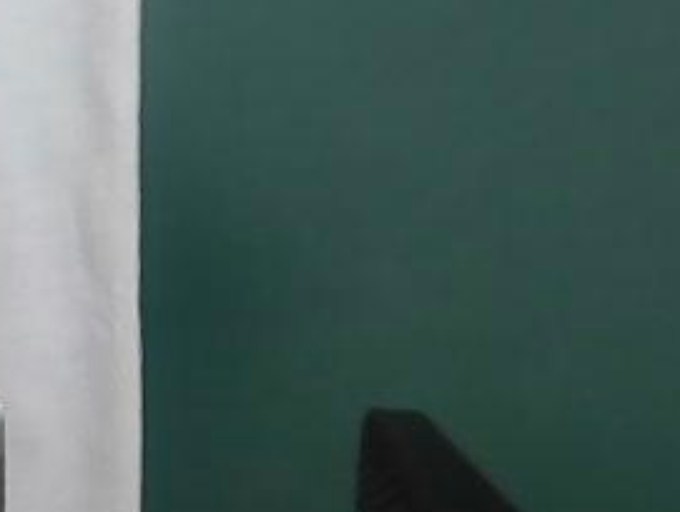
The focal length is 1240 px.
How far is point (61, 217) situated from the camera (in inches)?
10.92

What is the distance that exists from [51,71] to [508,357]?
0.12 m

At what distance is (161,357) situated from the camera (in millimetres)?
287

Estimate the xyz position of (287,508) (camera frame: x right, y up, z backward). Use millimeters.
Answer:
(-13, -59, -296)

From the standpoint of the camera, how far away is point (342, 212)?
29.1 cm

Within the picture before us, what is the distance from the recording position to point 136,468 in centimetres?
28.8

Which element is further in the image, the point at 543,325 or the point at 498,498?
the point at 543,325

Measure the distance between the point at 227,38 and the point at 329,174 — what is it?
4.0cm

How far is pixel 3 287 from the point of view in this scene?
0.905 feet

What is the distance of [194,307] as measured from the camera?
287 millimetres

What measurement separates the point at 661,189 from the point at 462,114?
5.0 centimetres

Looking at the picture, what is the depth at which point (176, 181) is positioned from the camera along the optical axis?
28.4 cm

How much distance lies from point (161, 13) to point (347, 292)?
7.8cm

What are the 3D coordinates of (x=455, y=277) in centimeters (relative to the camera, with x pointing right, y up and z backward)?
(2.6, -0.5, -29.7)

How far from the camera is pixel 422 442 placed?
0.11m

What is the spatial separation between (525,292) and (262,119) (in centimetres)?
7.4

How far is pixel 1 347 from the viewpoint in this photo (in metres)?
0.28

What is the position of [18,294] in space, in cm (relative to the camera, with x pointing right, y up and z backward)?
(-7.3, -0.9, -27.7)

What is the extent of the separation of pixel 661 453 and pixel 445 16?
0.11 metres
